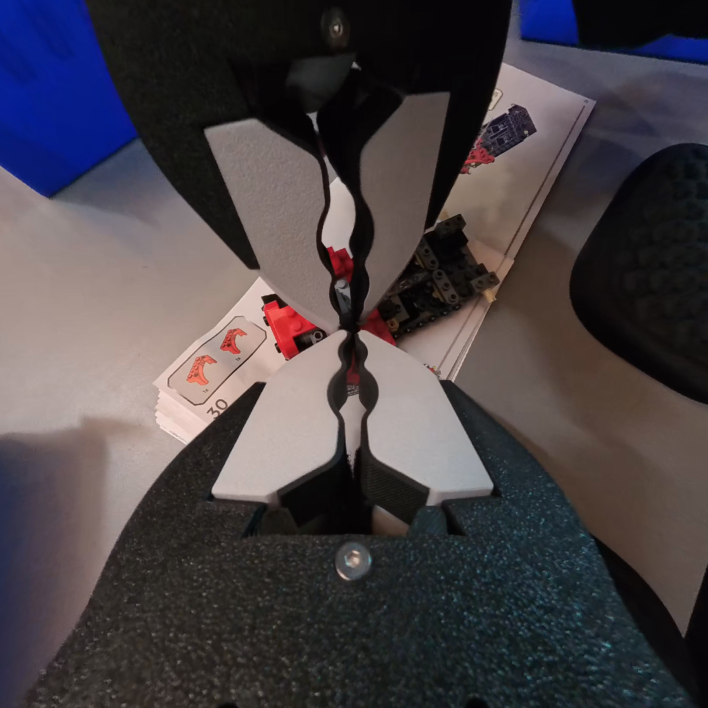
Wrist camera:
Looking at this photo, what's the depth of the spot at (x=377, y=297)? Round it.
0.13 meters

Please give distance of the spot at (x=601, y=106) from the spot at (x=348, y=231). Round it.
0.25 meters

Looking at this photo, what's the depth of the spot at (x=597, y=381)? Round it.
0.17 meters

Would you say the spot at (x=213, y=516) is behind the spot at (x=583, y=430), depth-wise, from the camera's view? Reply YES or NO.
NO

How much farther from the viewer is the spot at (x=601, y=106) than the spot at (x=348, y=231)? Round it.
0.05 meters

